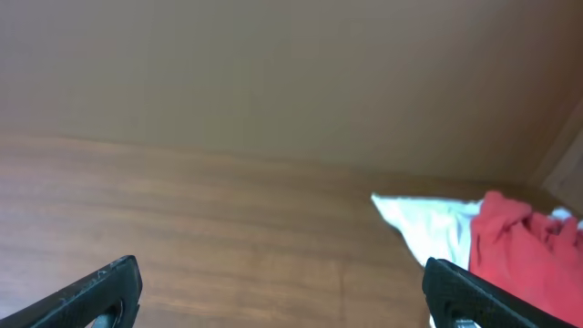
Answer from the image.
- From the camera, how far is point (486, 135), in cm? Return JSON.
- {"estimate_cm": 58.0}
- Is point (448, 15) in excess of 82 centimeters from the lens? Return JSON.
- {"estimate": false}
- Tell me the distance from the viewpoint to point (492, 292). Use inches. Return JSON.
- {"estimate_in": 2.7}
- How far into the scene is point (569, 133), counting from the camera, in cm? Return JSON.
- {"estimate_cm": 56.4}
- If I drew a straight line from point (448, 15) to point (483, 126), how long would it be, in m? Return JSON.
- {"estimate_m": 0.224}
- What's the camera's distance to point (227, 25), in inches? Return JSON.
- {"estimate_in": 20.4}
